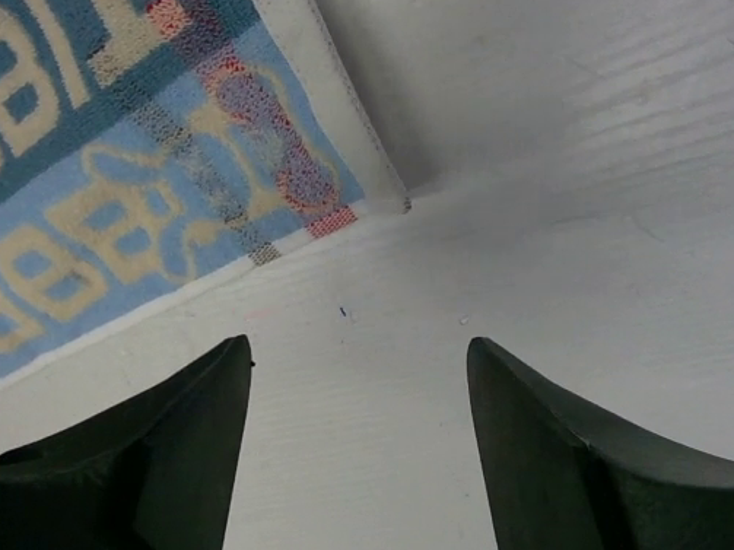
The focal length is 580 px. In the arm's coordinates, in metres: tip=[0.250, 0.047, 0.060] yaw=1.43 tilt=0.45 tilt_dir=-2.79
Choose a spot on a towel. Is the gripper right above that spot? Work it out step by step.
Towel: pixel (126, 120)
Spot straight below the gripper: (393, 269)
Offset right in the picture ~ -0.088 m
Offset up in the picture ~ 0.046 m
Picture right, in the arm's axes = (cos(yaw), sin(yaw)) = (cos(1.43), sin(1.43)) = (0.140, 0.990)
Picture up, in the arm's axes = (-sin(yaw), cos(yaw)) = (-0.990, 0.140)
Move = offset right * picture right + offset up * picture up = -0.088 * (0.140, 0.990) + 0.046 * (-0.990, 0.140) = (-0.058, -0.081) m
Goal = tip + move = (0.250, 0.047) + (-0.058, -0.081) = (0.192, -0.034) m
Distance to move = sqrt((-0.058)**2 + (-0.081)**2) = 0.100 m
Lined up (within 0.02 m)? 0.100 >= 0.02, so no
